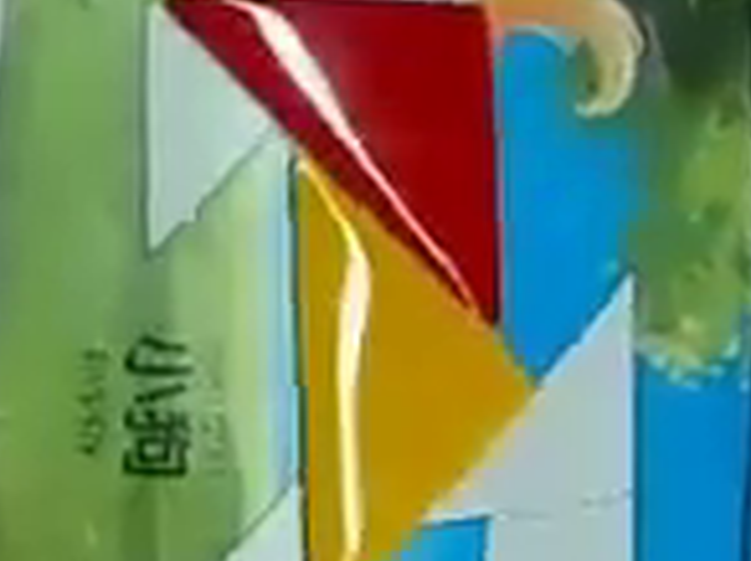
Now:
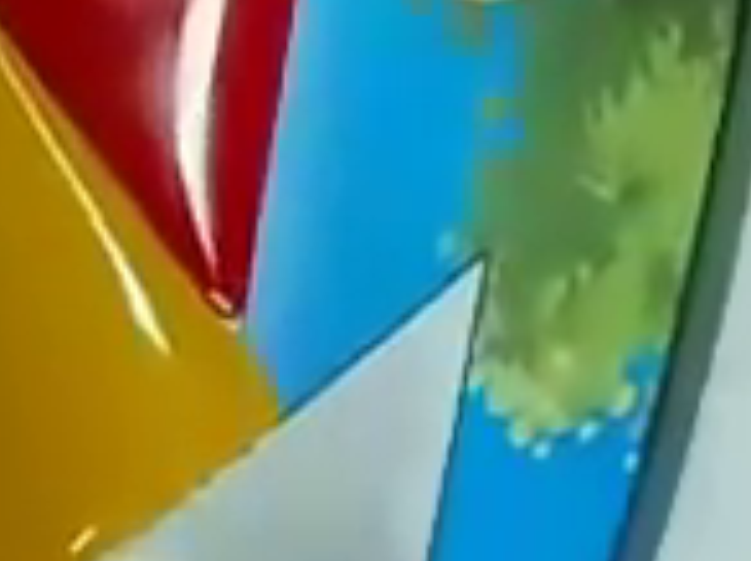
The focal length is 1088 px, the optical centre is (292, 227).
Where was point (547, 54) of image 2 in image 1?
[644, 138]
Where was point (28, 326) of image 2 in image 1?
[380, 355]
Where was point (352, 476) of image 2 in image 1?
[580, 418]
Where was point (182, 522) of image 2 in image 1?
[485, 464]
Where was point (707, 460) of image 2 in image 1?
out of view
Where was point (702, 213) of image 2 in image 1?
out of view
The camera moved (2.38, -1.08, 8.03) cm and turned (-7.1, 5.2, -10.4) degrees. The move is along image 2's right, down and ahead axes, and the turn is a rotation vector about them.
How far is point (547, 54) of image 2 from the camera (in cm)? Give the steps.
In image 1: (644, 138)
Lens distortion: too large to triangulate
Depth by eye: about 12.7 cm
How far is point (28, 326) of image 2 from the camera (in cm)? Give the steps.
In image 1: (380, 355)
Lens distortion: small
Without the rotation = (380, 355) rotated by (7.1, -5.2, 10.4) degrees = (269, 225)
Parallax in x = 269 - 28 = 241 px
Pixels from centre = 269 - 292 = -23 px
Depth = (focal length * move right - pixels from centre * move ahead) / parallax = (1088 * 2.38 - (-23) * 8.03) / 241 = (2589.44 - (-184.69)) / 241 = 2774.13 / 241 = 11.5 cm
